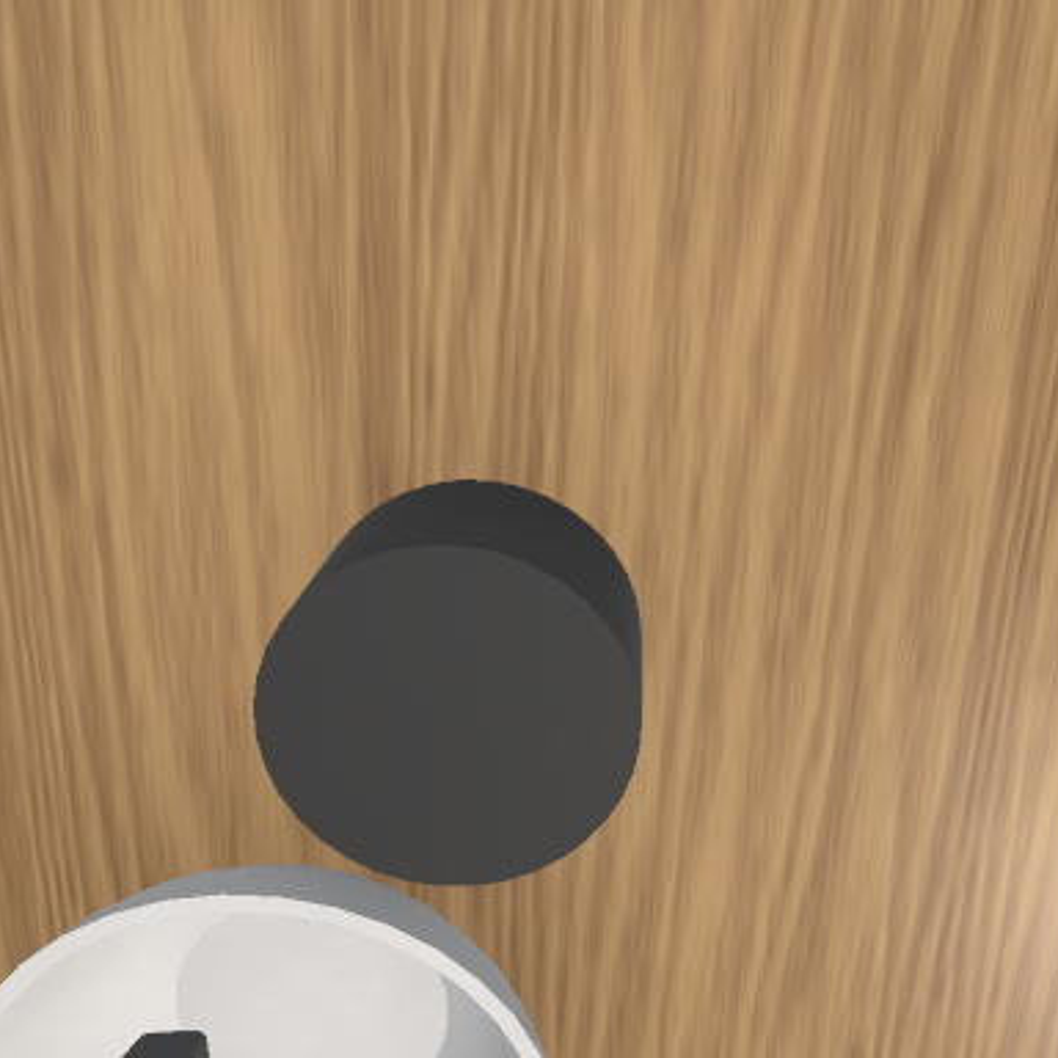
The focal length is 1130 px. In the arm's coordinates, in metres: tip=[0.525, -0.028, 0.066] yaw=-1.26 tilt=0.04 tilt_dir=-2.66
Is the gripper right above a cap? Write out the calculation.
Cap: pixel (455, 687)
Spot straight below the gripper: (670, 594)
Error right in the picture ≈ -0.032 m
Error up in the picture ≈ -0.001 m
Picture right, in the arm's axes = (cos(yaw), sin(yaw)) = (cos(-1.26), sin(-1.26)) = (0.306, -0.952)
Picture up, in the arm's axes = (-sin(yaw), cos(yaw)) = (0.952, 0.306)
Move = error right × picture right + error up × picture up = -0.032 × (0.306, -0.952) + (-0.001) × (0.952, 0.306) = (-0.011, 0.030) m
Goal = tip + move = (0.525, -0.028) + (-0.011, 0.030) = (0.514, 0.002) m
Distance to move = √((-0.011)² + 0.030²) = 0.032 m
Lined up (within 0.02 m)? 0.032 ≥ 0.02, so no
